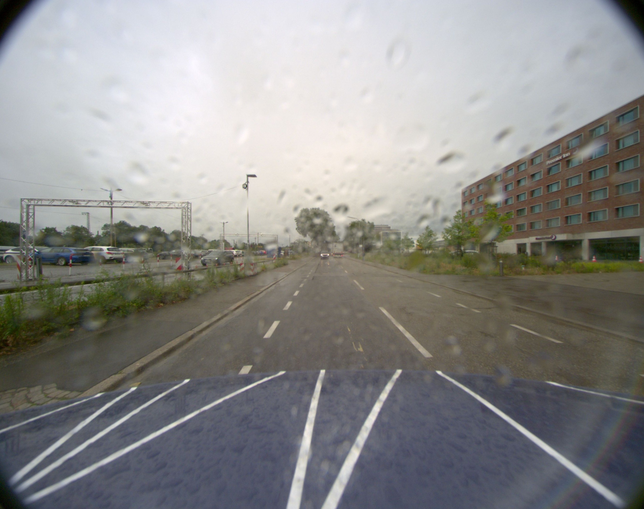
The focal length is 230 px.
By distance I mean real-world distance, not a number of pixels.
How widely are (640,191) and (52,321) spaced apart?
166 feet

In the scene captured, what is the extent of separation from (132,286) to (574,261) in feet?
76.2

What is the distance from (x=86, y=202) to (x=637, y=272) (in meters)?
27.1

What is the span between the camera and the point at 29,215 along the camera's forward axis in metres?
9.76

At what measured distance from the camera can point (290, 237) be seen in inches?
1710

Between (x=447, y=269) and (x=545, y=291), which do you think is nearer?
(x=545, y=291)

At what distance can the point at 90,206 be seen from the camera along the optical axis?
9.80m

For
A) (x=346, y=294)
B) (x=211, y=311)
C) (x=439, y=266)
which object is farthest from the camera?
(x=439, y=266)

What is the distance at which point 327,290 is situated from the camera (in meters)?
9.12

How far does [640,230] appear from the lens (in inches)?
1087

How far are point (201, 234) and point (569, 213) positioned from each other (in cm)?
5225

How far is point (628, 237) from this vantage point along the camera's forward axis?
28885 mm

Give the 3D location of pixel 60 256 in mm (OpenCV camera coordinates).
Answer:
(-20389, -12, 17559)

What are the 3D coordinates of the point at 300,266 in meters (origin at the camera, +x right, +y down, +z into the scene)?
(-2.54, 1.06, 25.54)

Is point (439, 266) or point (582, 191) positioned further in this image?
point (582, 191)

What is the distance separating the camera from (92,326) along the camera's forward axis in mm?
4556

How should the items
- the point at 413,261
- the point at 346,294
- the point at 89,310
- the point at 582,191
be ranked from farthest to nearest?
the point at 582,191 → the point at 413,261 → the point at 346,294 → the point at 89,310

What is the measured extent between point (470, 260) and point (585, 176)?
35.2 m

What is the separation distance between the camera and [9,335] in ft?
11.8

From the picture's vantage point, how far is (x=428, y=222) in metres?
35.5

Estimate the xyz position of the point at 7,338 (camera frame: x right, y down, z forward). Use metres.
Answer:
(-4.90, 1.25, 3.51)

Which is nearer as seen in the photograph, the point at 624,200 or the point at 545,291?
the point at 545,291

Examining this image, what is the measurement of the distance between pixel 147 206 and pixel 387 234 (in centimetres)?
6203
